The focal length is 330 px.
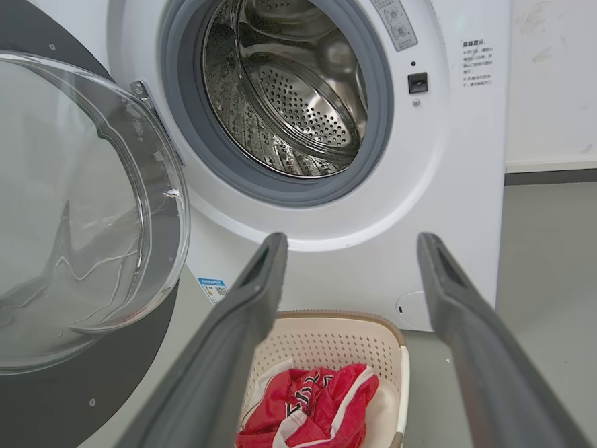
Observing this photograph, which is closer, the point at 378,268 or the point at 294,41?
the point at 378,268

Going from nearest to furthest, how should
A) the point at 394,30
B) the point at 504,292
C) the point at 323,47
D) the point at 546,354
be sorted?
the point at 394,30 < the point at 546,354 < the point at 504,292 < the point at 323,47

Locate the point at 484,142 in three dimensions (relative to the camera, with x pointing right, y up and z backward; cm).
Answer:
(22.0, 9.7, -36.9)

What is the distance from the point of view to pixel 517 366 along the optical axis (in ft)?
0.212

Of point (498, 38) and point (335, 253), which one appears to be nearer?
point (498, 38)

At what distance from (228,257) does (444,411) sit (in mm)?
480

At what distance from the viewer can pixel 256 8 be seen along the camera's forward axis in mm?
765

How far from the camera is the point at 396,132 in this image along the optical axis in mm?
426

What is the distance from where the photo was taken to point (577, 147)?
0.823 metres

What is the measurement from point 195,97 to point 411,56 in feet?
1.138

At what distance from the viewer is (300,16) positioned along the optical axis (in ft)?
2.365

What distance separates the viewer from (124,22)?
19.21 inches

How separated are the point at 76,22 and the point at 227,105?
0.323 metres

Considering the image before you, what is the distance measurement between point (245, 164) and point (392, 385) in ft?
1.500

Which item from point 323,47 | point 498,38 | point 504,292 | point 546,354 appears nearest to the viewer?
point 498,38

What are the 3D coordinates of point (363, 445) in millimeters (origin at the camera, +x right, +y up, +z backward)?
(98, -340, -493)

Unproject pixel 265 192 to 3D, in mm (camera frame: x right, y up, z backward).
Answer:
(-55, 54, -578)

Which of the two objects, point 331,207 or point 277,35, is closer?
point 331,207

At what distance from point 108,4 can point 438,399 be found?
76.9cm

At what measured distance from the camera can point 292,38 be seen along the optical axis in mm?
773

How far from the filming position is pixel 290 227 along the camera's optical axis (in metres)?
0.593

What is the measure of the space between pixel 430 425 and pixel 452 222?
1.106 feet

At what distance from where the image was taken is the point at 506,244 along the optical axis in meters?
0.768
